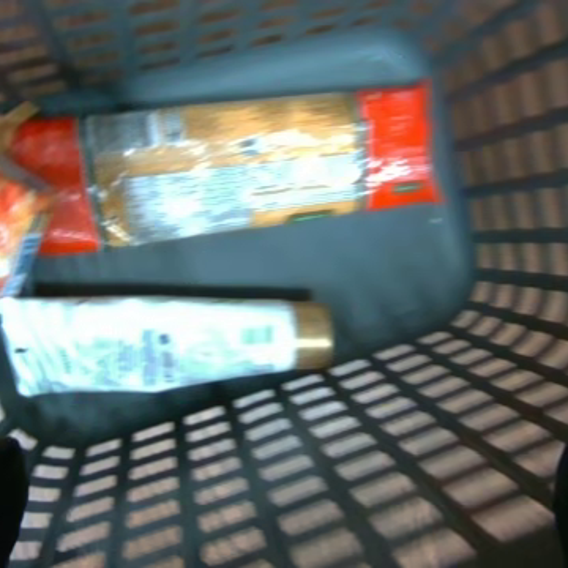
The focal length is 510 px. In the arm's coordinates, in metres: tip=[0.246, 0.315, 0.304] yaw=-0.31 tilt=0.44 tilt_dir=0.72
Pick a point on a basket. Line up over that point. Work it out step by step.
Basket: at (559, 305)
Spot straight below the gripper: (192, 306)
Error right in the image ~ 0.226 m
Error up in the image ~ 0.006 m
Image right, in the arm's axes = (cos(yaw), sin(yaw)) = (cos(-0.31), sin(-0.31)) = (0.952, -0.305)
Image up, in the arm's axes = (-sin(yaw), cos(yaw)) = (0.305, 0.952)
Move = error right * image right + error up * image up = 0.226 * (0.952, -0.305) + 0.006 * (0.305, 0.952) = (0.217, -0.063) m
Target = tip + move = (0.246, 0.315) + (0.217, -0.063) = (0.463, 0.252) m
Length of the move = sqrt(0.217**2 + (-0.063)**2) = 0.226 m
Lined up before moving (within 0.02 m)? 0.226 >= 0.02, so no
